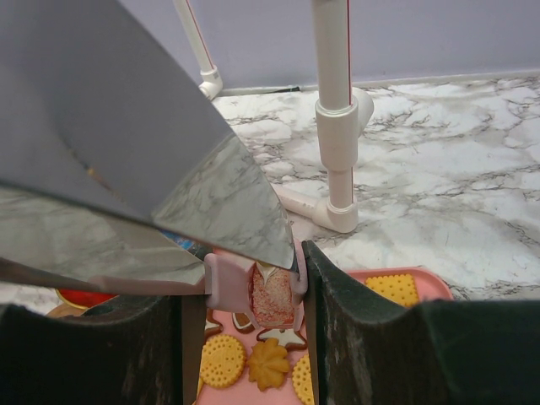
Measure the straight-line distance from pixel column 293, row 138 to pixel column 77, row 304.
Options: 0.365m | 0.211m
0.365m
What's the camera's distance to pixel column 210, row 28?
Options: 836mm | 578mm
578mm
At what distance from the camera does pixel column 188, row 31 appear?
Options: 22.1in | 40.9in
22.1in
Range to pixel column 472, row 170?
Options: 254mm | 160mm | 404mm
404mm
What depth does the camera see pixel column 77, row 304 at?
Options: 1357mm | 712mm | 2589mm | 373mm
373mm
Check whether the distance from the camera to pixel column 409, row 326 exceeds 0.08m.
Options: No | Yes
No
